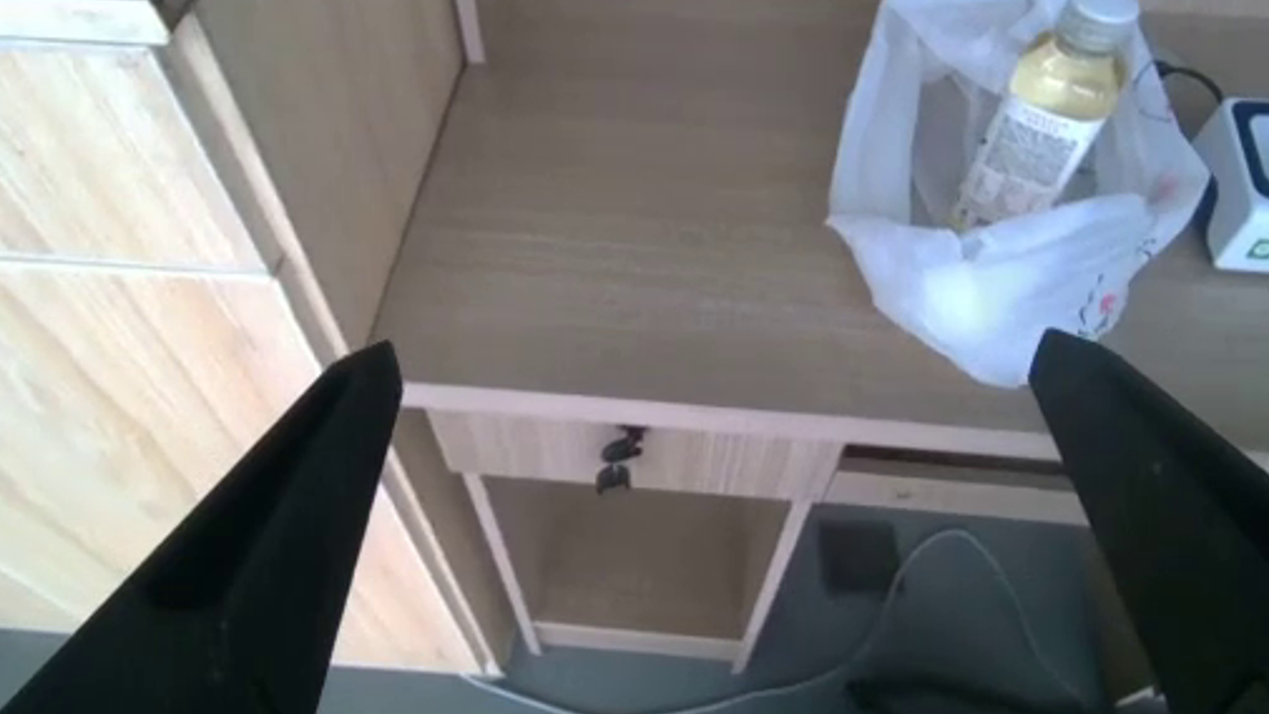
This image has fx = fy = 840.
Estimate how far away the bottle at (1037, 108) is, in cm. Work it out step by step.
Real size ~ 5.9 cm
Edges: (1005, 94), (1097, 135)
Size in pixels = sqrt((1097 - 1005)**2 + (135 - 94)**2) = 101 px
Distance = focal length * real size / size in pixels = 840 * 5.9 / 101 = 49.1 cm
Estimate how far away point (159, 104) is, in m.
0.34
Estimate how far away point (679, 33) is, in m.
0.74
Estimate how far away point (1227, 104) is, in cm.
59.3
